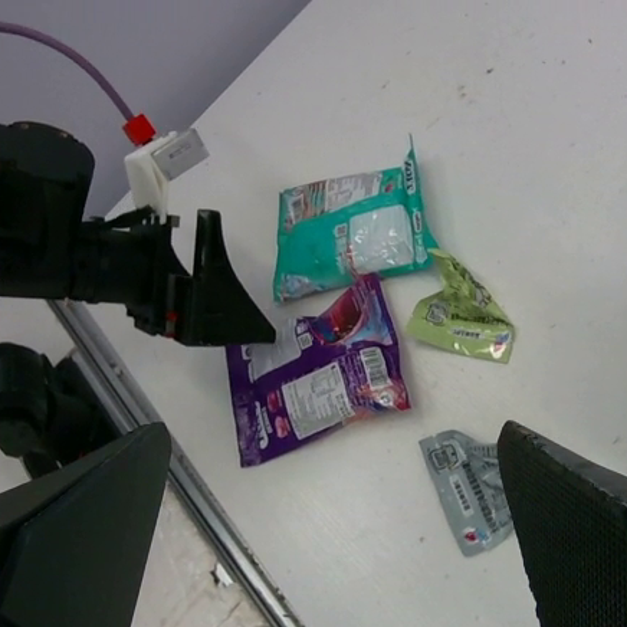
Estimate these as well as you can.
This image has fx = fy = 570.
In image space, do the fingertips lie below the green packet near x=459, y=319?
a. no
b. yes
b
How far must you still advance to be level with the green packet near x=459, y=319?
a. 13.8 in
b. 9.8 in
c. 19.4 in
b
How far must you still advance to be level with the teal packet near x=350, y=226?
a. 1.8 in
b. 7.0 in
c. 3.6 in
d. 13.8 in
d
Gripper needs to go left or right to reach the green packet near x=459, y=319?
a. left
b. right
b
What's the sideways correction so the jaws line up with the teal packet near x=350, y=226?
Right by 0.6 in
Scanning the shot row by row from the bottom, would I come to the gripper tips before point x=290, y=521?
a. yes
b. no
b
